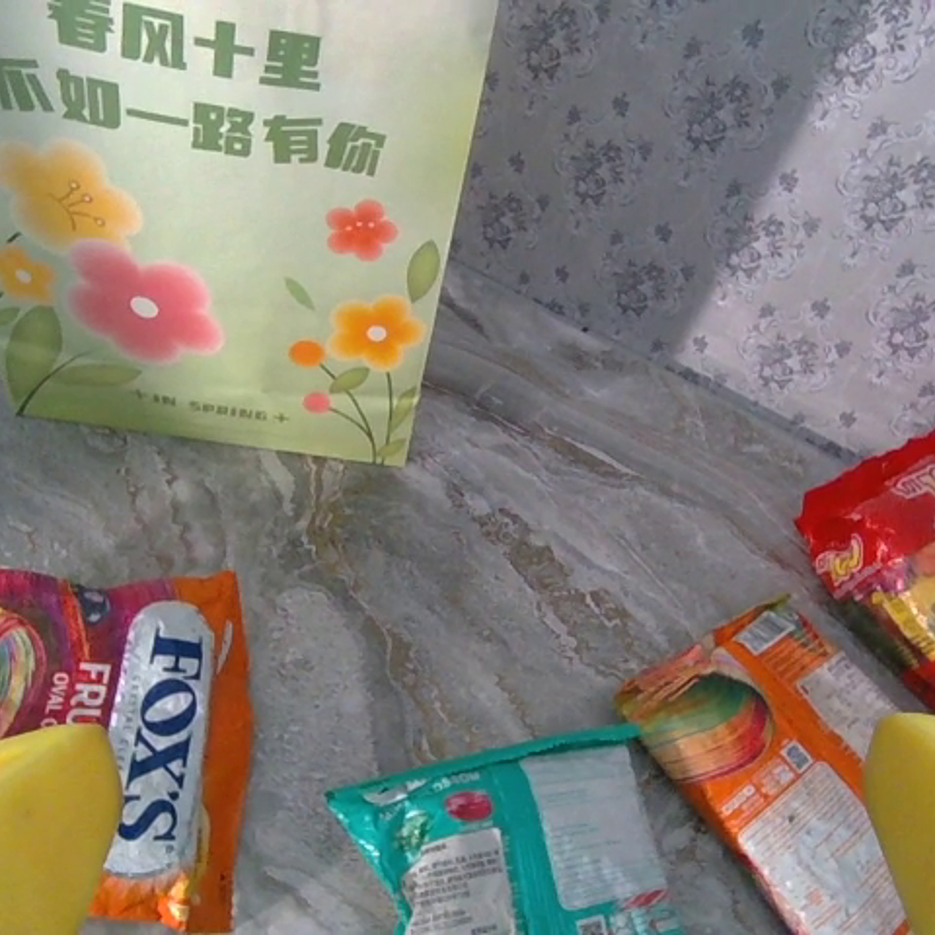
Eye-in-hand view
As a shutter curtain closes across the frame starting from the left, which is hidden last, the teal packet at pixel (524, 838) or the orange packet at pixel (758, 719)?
the orange packet

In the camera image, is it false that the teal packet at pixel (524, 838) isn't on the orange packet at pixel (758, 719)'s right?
no

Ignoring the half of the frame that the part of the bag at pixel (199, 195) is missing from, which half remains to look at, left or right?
left

